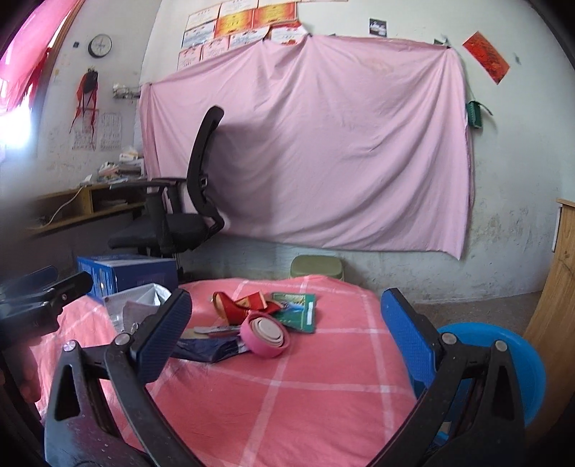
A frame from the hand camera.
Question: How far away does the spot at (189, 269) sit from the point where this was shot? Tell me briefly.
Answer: 135.8 centimetres from the camera.

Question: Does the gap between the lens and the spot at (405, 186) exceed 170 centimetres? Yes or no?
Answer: No.

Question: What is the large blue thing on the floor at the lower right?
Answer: A round blue tub

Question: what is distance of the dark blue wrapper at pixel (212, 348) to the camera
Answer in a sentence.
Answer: I'd estimate 19.5 centimetres.

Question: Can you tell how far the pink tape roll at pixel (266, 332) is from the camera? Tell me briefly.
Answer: Close to 21.4 centimetres.

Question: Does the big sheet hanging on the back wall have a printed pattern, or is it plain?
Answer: It is plain pink with no printed pattern, just some folds and creases.

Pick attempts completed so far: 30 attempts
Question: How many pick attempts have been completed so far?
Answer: 30 pick attempts have been completed so far.

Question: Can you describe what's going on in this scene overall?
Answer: A robot gripper or hand-held gripper with two dark jaws is reaching over a surface covered in pink cloth, where several small colorful items are grouped together. Behind it, a pink sheet hangs on a pale wall, with a black office chair to the left and a blue tub on the floor to the right.

